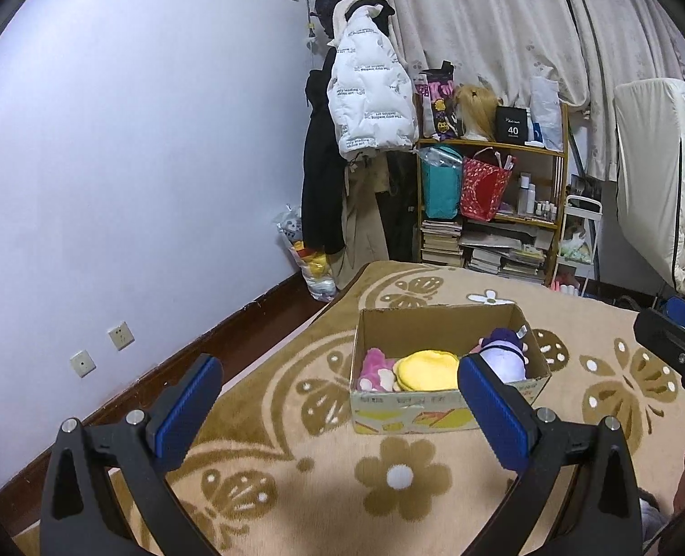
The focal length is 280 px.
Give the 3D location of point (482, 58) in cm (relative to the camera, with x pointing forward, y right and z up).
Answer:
(90.0, 68.2, 105.9)

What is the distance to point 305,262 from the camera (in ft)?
4.368

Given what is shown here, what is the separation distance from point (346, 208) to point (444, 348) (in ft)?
3.047

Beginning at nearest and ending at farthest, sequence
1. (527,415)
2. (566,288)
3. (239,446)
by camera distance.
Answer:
(527,415) < (239,446) < (566,288)

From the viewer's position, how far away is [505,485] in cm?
22.6

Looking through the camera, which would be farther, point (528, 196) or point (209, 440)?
point (528, 196)

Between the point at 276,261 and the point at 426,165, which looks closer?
the point at 426,165

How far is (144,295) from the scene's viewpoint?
2.781 ft

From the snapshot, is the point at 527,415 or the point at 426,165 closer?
the point at 527,415

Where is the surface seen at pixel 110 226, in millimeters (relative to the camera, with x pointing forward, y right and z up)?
(690, -787, 173)

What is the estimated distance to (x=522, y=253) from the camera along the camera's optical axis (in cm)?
110.0

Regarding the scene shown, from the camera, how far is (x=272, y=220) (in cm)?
128.3

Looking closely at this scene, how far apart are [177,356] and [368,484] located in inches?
40.47

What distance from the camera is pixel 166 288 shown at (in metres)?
0.922

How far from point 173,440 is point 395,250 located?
1354 mm

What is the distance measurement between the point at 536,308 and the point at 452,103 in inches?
38.21

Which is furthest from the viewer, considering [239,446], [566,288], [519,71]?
[566,288]

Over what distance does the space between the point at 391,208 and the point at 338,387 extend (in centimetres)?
105.8

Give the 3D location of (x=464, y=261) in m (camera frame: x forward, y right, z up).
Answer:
(1.271, 0.595, 0.077)

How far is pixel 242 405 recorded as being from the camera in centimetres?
39.1

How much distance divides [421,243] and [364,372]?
3.421 feet

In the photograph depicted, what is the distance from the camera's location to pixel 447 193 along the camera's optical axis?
1.101 meters

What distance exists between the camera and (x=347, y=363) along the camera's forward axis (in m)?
0.465
